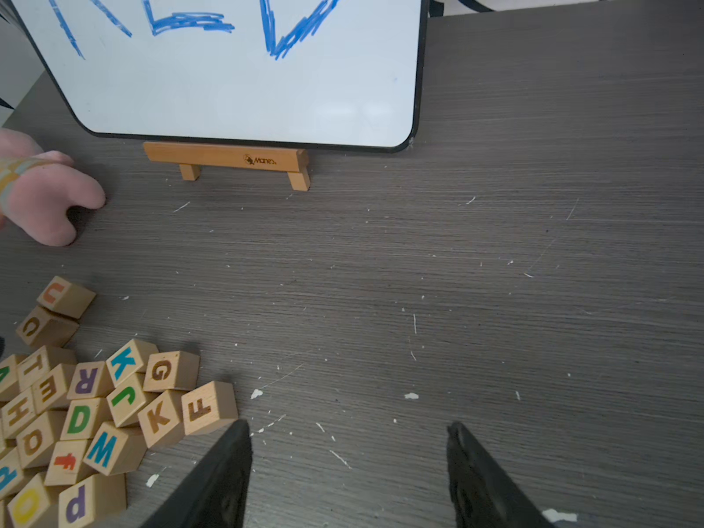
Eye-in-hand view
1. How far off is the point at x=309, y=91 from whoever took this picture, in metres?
Approximately 0.279 metres.
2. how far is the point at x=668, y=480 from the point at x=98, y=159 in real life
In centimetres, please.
Approximately 71.8 centimetres.
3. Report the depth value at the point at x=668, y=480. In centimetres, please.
Approximately 18.9 centimetres.
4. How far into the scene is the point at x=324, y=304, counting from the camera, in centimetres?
Approximately 29.0 centimetres.
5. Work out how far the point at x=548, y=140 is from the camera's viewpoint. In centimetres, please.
Approximately 31.5 centimetres.
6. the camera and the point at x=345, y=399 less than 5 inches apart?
No.
